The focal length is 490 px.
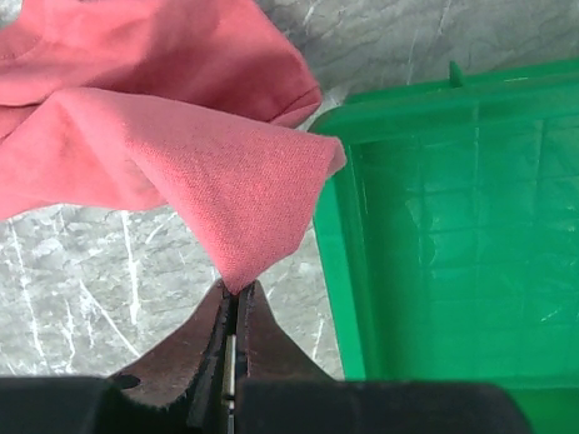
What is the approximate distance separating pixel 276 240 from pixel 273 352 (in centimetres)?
5.4

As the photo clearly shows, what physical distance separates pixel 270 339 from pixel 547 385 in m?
0.305

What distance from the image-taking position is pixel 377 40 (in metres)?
0.221

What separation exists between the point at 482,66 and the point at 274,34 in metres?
0.094

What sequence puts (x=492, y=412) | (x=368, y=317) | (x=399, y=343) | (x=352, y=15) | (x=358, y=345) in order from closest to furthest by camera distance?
(x=492, y=412), (x=352, y=15), (x=358, y=345), (x=368, y=317), (x=399, y=343)

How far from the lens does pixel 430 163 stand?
24.8cm

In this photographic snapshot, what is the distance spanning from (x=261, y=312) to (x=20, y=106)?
0.171 m

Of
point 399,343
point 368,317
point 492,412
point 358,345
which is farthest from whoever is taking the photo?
point 399,343

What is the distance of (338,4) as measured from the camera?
0.702 feet

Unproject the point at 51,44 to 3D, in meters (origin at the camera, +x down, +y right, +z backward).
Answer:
(-0.076, -0.105, -0.210)

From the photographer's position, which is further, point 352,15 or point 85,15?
point 352,15

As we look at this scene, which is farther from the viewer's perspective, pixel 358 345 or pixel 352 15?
pixel 358 345

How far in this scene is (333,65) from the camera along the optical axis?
0.229 metres

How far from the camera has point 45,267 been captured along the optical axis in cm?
31.7

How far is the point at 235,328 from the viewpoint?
4.28 inches

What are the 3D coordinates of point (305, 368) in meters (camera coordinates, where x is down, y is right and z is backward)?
(0.025, 0.003, -0.081)

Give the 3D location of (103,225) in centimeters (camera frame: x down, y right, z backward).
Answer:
(0.5, -11.4, -29.3)

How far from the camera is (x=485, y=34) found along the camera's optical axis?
0.216 meters

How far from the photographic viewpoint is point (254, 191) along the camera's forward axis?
5.54 inches

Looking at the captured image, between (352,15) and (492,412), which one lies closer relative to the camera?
(492,412)

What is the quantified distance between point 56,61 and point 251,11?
0.090 meters

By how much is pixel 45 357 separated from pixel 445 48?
0.355 m

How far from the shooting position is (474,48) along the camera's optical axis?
0.721 feet
